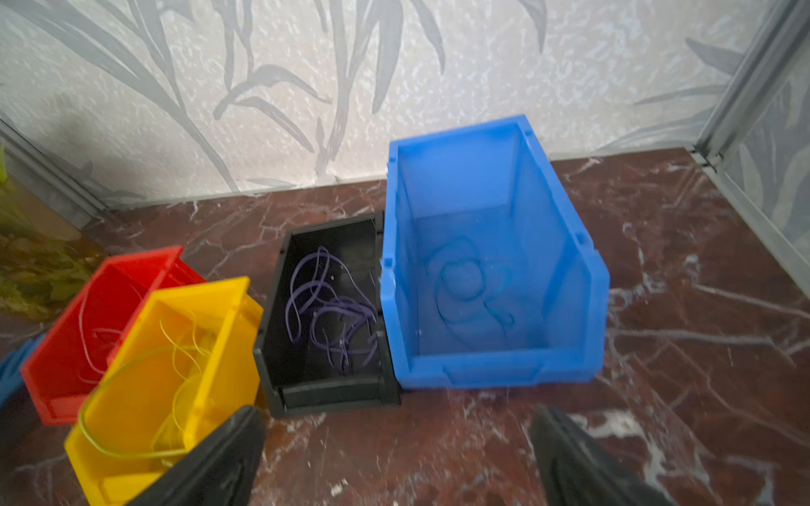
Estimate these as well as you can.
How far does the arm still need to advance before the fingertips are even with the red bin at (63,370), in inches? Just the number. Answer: 6.5
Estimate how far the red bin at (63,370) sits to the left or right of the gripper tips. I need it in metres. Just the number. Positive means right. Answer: -0.375
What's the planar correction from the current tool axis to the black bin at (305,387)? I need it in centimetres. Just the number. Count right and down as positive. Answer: -8.2, 12.4
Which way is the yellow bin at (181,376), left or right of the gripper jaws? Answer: left
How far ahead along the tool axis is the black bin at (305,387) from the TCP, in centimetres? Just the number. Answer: 11.5
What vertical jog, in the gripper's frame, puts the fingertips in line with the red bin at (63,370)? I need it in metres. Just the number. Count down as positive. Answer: 0.162
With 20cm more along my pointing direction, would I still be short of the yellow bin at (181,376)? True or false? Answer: false
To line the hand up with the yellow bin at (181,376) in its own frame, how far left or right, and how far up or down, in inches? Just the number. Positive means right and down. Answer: -9.6, 6.7
